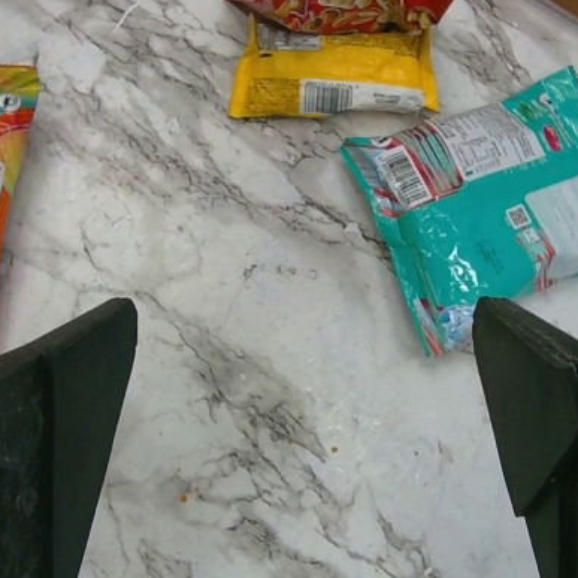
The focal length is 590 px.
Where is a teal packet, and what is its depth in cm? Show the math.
Pixel: (502, 199)
Edges: (462, 113), (537, 290)
Apparent span = sqrt((537 - 462)^2 + (290 - 113)^2) = 192 px
Real span: about 11.3 cm
Distance from the camera = focal length * real span / apparent span = 590 * 11.3 / 192 = 34.7 cm
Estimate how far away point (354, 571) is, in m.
0.302
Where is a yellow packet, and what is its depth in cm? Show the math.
Pixel: (290, 75)
Edges: (239, 67), (432, 67)
Apparent span = 432 - 239 = 193 px
Real span: about 11.7 cm
Distance from the camera = focal length * real span / apparent span = 590 * 11.7 / 193 = 35.8 cm
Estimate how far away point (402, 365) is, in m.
0.335
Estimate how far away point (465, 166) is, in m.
0.334
